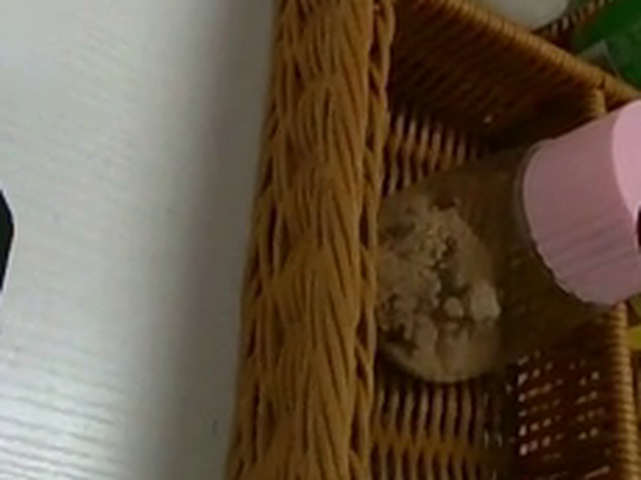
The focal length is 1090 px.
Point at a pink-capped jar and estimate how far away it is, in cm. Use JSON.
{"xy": [505, 249], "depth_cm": 29.6}
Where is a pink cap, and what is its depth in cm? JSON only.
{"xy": [586, 177], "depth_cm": 27.4}
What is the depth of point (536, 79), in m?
0.374
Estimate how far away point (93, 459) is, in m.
0.279
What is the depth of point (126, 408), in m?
0.290
